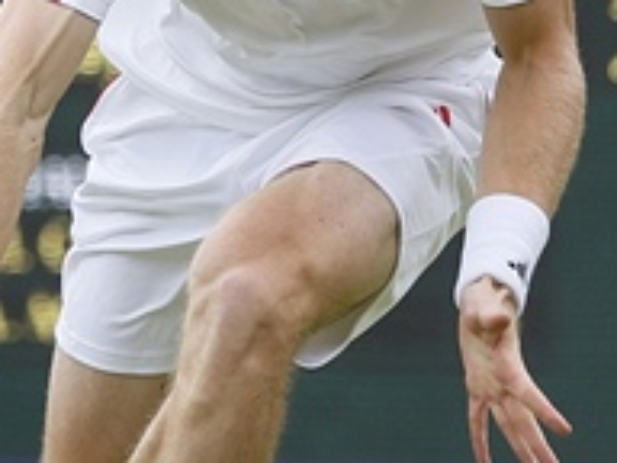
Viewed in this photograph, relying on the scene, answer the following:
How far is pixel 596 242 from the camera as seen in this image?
90.4ft

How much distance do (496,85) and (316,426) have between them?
14.9 m

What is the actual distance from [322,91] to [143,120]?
535 millimetres

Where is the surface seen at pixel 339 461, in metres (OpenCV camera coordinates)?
(0.11, 0.80, 28.34)

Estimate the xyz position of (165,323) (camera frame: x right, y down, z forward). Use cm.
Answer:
(-25, 16, 1416)

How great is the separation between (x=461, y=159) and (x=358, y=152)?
409 millimetres

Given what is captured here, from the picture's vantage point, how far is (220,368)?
12.2 meters

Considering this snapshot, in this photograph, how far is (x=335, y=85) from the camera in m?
13.7

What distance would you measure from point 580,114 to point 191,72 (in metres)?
1.26

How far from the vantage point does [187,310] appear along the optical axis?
41.8 feet

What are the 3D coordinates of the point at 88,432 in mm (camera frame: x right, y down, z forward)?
(-383, 349, 14217)

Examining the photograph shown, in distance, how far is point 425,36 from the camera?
45.2 ft

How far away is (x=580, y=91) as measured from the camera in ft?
42.9

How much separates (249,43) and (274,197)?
1.02 meters

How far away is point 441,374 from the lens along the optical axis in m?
28.0

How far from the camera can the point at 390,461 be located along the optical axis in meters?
28.3

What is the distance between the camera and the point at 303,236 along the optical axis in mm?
12635

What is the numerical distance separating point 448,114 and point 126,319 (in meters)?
0.83
